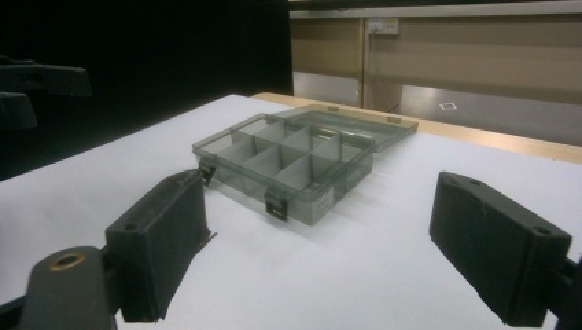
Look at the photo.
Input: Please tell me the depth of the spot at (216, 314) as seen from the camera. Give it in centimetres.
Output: It's 22.4 centimetres away.
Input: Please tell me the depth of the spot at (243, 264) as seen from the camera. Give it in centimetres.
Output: It's 26.2 centimetres away.
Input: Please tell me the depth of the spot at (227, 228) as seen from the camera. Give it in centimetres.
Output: It's 30.4 centimetres away.
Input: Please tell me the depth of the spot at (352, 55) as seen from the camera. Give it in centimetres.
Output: It's 159.3 centimetres away.
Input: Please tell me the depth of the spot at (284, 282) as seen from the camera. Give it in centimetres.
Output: It's 24.2 centimetres away.
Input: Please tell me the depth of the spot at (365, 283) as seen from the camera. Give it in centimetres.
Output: It's 23.4 centimetres away.
